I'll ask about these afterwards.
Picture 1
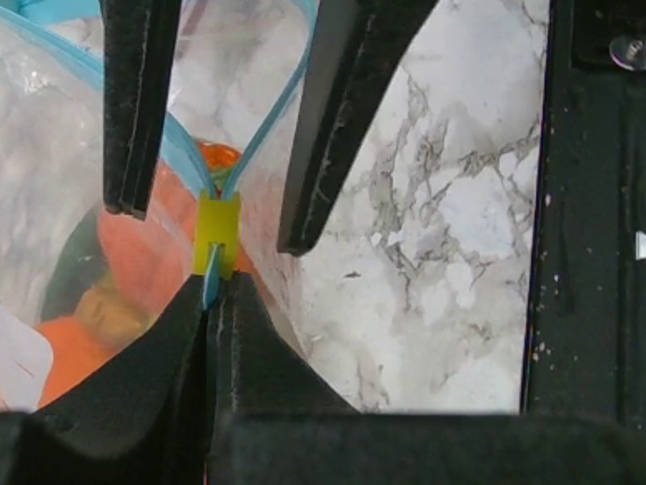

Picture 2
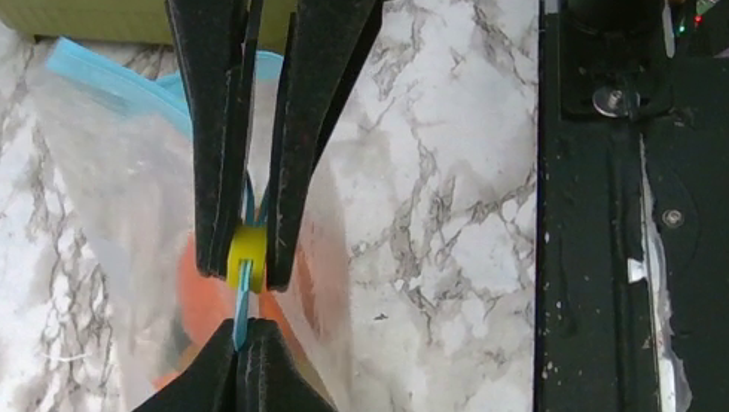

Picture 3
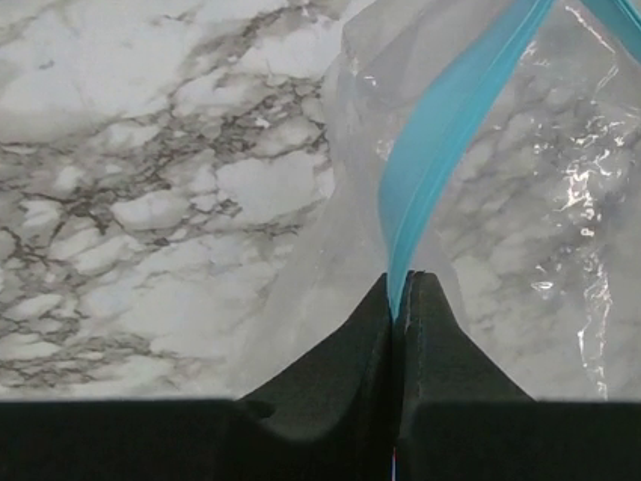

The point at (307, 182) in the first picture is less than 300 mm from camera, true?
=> yes
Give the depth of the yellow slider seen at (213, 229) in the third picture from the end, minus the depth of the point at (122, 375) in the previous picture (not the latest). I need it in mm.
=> -270 mm
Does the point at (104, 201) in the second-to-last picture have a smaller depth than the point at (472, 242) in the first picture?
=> no
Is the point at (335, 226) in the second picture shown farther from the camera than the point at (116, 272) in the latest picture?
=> yes
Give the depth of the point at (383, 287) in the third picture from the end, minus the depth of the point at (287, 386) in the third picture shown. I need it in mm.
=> 307 mm
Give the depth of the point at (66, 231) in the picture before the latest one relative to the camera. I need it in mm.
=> approx. 473 mm
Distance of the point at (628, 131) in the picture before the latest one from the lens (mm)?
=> approx. 460 mm
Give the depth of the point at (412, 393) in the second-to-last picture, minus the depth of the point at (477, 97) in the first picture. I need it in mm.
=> -68 mm
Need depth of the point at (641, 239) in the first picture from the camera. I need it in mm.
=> approx. 398 mm
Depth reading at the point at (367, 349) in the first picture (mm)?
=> approx. 378 mm
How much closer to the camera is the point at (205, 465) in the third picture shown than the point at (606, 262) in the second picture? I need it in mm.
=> 377 mm
